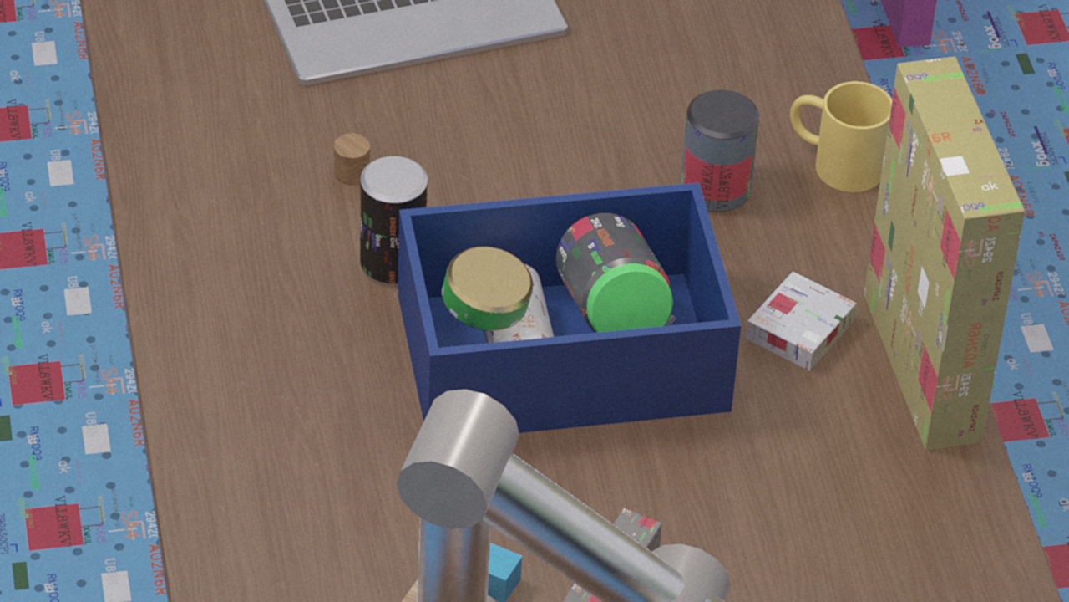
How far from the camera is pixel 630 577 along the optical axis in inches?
121.93

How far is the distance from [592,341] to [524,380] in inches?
3.06

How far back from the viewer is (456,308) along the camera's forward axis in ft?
11.548

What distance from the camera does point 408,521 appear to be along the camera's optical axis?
345.2cm

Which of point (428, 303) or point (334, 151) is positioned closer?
point (428, 303)

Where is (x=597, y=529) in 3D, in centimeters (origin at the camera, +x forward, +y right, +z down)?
(307.1, 5.3, 19.2)

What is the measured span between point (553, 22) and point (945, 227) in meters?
0.709

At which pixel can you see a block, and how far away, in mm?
(503, 573), 3367 mm

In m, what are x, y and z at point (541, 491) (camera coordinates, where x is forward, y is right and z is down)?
(3.026, 0.006, 0.157)

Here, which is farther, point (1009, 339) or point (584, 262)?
point (1009, 339)

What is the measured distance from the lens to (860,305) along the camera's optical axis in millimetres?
3678

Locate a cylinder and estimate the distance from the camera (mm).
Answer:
(351,158), 3746 mm

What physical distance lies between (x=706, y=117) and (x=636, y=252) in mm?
243

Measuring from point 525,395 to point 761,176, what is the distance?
450 mm

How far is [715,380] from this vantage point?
3532mm

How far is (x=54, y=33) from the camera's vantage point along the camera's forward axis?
5.159 meters

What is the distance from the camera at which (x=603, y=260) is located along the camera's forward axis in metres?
3.510

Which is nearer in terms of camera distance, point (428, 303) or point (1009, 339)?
point (428, 303)

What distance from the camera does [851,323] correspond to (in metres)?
3.658
